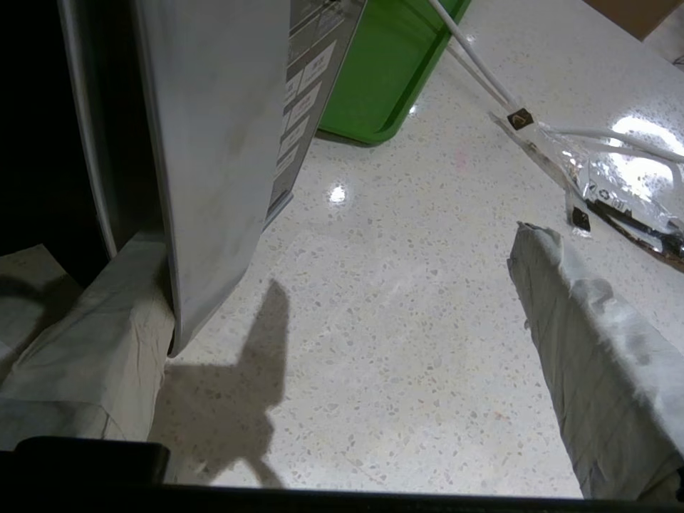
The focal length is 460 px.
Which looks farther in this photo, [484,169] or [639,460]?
[484,169]

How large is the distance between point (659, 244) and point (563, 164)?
0.10 metres

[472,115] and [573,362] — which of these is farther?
[472,115]

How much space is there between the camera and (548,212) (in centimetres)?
36.3

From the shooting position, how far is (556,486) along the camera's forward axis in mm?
280

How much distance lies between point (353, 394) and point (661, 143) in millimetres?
391

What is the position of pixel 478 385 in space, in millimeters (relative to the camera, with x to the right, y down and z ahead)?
(83, 79, 287)

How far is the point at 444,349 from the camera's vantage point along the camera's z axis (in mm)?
289

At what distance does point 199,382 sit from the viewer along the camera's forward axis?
0.777ft

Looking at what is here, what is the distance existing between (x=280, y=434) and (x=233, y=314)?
0.07 metres

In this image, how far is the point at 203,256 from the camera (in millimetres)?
110

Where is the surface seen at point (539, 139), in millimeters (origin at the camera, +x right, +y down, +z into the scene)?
(156, -93, 375)

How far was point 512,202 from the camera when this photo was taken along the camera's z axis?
35.3 centimetres

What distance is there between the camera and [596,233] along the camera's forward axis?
37.2 cm

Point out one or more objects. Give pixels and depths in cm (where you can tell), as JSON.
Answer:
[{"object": "plastic-wrapped packet", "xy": [623, 193], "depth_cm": 39.6}, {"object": "curved silver handle strip", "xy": [211, 142]}]

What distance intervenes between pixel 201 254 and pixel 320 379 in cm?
16.5

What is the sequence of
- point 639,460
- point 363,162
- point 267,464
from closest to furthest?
point 639,460
point 267,464
point 363,162

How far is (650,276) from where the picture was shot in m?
0.38
